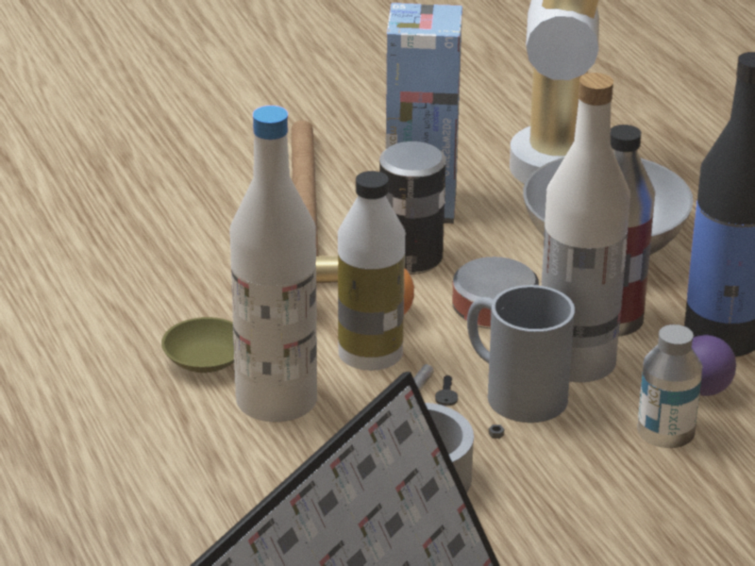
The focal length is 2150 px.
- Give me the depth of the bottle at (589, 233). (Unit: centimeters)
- 194 centimeters.
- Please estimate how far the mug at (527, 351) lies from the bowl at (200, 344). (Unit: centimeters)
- 33 centimeters.
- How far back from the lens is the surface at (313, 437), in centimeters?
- 196 centimeters.
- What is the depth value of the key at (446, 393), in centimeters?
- 201 centimeters.
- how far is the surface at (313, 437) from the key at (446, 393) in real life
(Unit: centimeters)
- 14 centimeters.
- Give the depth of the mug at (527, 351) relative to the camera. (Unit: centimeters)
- 193 centimeters.
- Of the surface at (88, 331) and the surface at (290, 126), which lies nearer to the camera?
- The surface at (88, 331).
